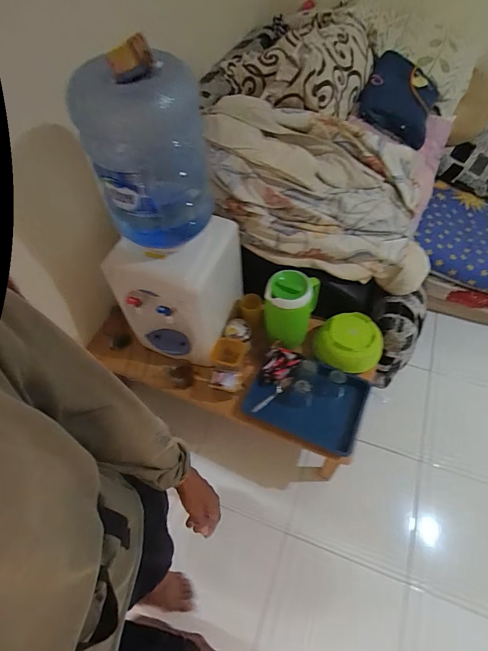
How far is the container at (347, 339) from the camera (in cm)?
122.1
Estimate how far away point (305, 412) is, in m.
1.106
